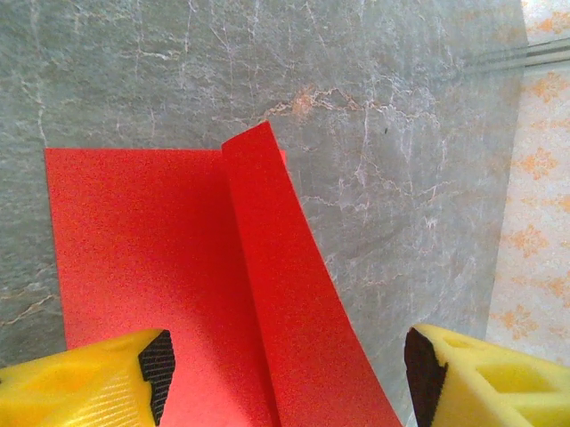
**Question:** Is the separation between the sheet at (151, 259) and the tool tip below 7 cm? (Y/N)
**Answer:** Y.

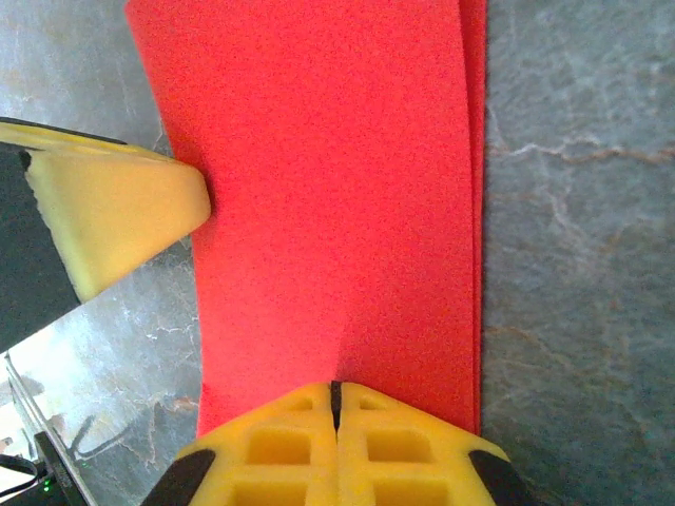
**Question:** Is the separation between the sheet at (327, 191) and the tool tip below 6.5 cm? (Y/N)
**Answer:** Y.

